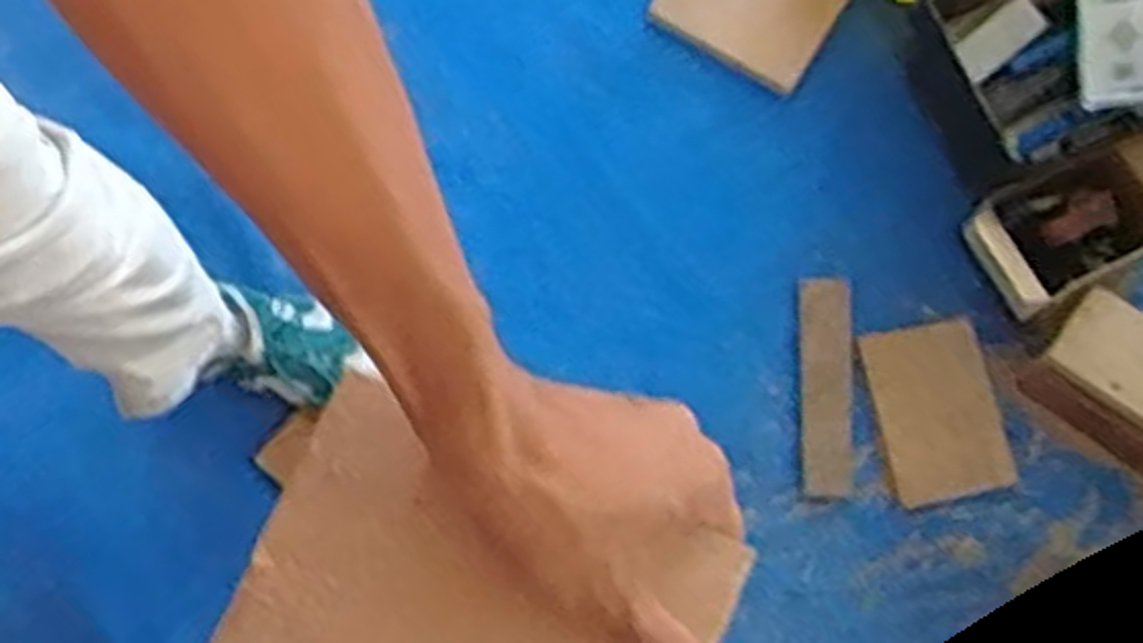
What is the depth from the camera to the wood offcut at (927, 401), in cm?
116.7
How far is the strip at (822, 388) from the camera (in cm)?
118.9
